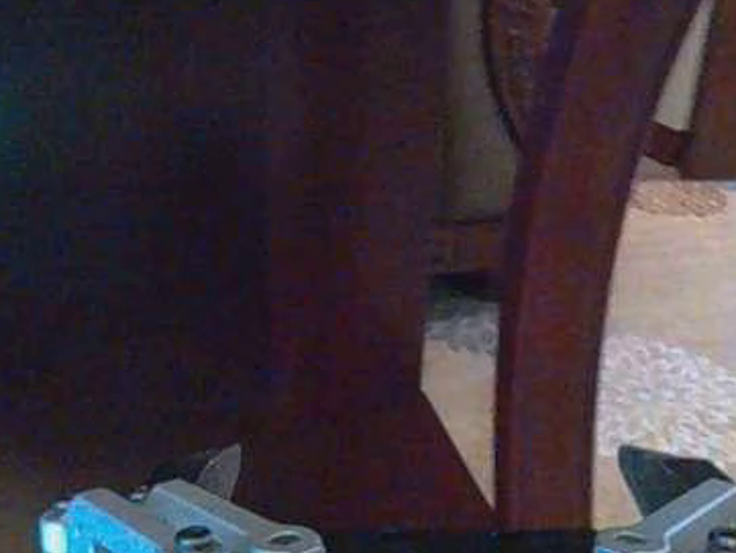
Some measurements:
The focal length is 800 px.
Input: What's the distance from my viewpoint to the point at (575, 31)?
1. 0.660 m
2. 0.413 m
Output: 2.
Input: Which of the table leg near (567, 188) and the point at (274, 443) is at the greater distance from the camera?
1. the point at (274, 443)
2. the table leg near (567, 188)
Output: 1.
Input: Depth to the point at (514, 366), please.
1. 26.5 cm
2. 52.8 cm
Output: 2.
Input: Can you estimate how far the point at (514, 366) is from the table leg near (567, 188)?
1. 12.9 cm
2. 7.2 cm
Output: 1.
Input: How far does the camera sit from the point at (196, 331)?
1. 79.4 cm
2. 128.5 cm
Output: 1.
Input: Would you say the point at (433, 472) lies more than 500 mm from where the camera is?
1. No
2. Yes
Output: 2.
